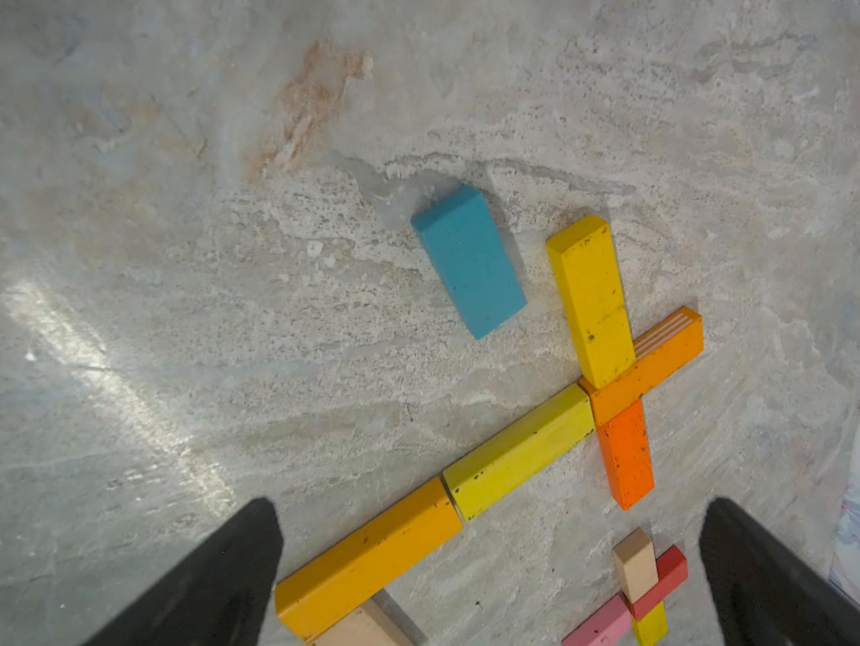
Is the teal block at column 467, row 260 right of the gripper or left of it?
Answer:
Left.
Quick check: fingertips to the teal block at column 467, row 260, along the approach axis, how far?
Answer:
0.103 meters.
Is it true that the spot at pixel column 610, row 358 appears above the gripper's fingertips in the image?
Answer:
Yes.
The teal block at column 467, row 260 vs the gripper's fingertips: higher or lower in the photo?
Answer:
Higher.
